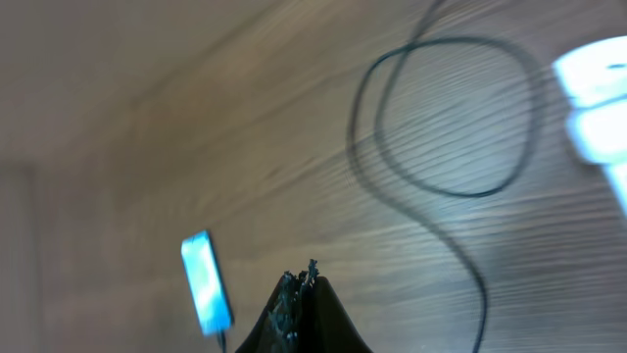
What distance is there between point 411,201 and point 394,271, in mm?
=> 89
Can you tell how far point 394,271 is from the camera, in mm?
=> 390
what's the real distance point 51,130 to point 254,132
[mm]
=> 568
